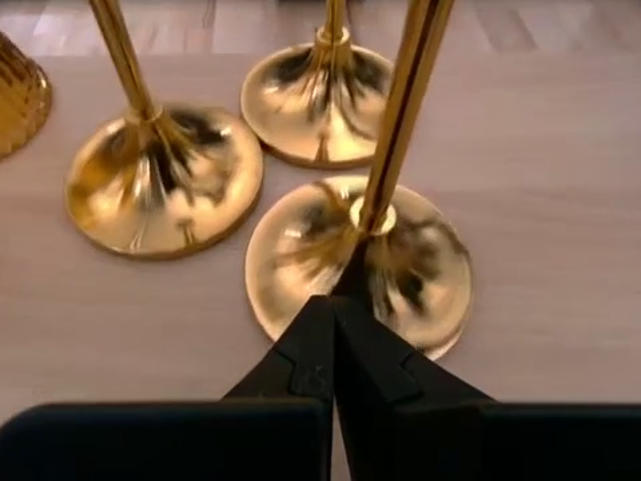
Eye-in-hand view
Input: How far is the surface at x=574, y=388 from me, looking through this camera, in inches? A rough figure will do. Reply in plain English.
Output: Looking through the camera, the surface at x=574, y=388 is about 5 in away.
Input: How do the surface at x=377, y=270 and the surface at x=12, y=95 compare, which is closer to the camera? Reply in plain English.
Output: Out of the surface at x=377, y=270 and the surface at x=12, y=95, closest to the camera is the surface at x=377, y=270.
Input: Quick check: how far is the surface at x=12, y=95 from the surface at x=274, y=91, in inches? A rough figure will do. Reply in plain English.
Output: distance from the surface at x=12, y=95 to the surface at x=274, y=91 is roughly 4 in
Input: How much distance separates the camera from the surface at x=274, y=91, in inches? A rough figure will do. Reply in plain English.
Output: The camera is separated from the surface at x=274, y=91 by 6 in.
